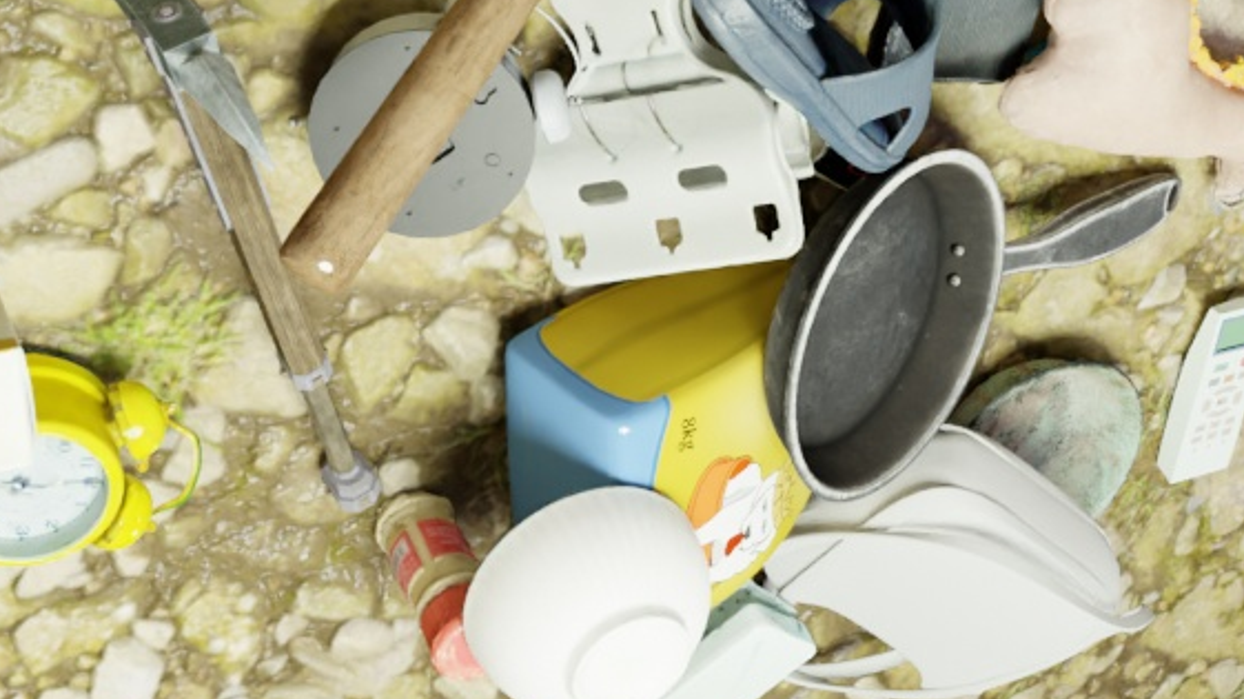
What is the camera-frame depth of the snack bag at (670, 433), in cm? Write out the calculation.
Edges: (715, 270), (717, 603)
True span across the line of sight ≈ 17.3 cm
Span in the image = √((717 − 715)² + (603 − 270)²) = 333 px
Focal length ≈ 2030 px
Depth = focal length × true span ÷ span in the image = 2030 × 17.3 ÷ 333 = 105.5 cm
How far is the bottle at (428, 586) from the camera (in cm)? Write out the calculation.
Edges: (400, 494), (481, 676)
True span across the line of sight ≈ 9.7 cm
Span in the image = √((481 − 400)² + (676 − 494)²) = 199 px
Depth = focal length × true span ÷ span in the image = 2030 × 9.7 ÷ 199 = 98.9 cm
